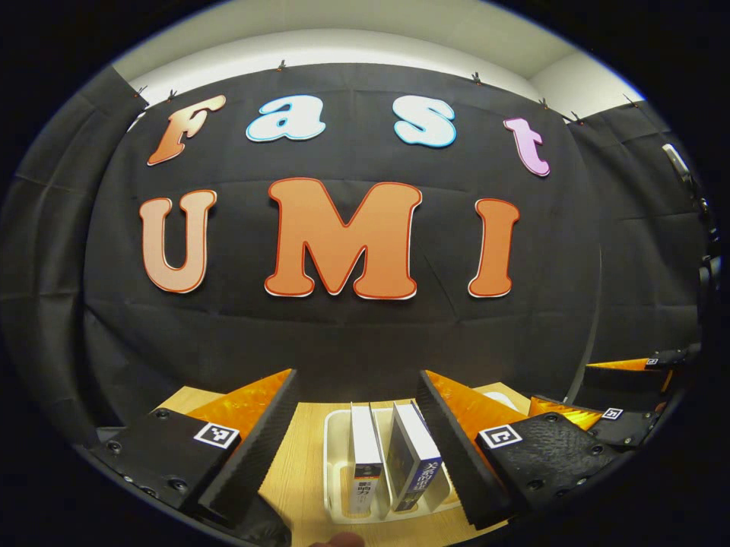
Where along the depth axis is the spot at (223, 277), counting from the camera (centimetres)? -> The depth is 56.0cm.
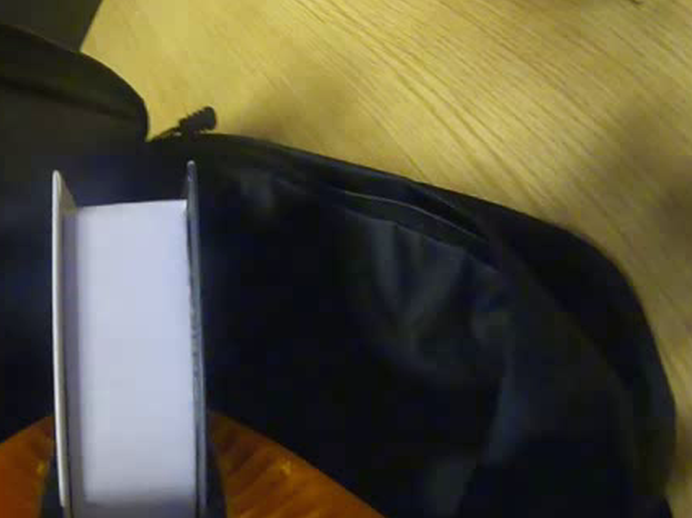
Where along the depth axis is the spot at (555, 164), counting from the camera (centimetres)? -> The depth is 18.4cm.
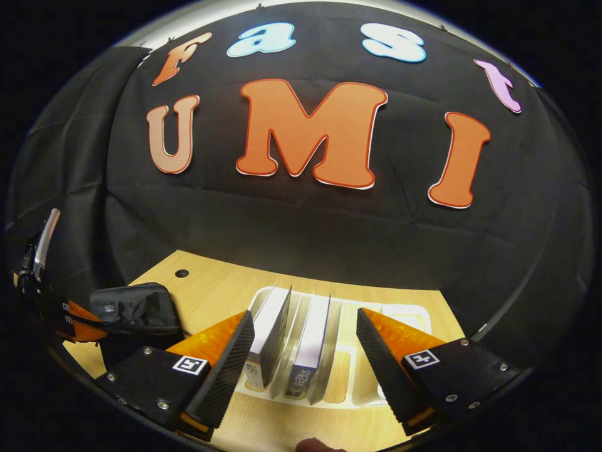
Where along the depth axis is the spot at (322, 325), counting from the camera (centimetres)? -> The depth is 23.9cm.
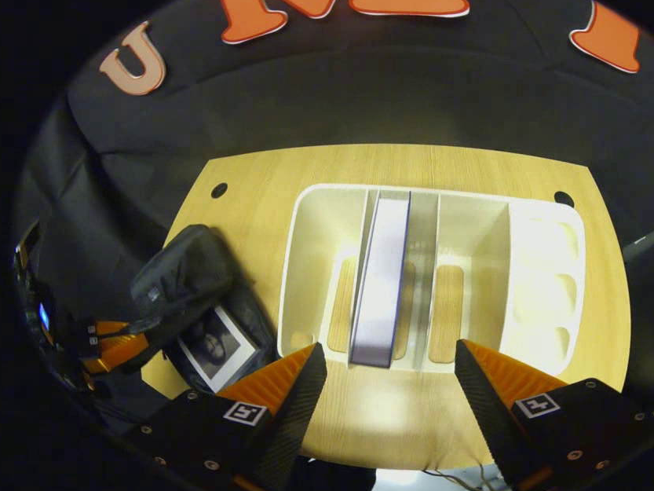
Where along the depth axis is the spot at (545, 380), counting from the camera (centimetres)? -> The depth is 6.0cm.
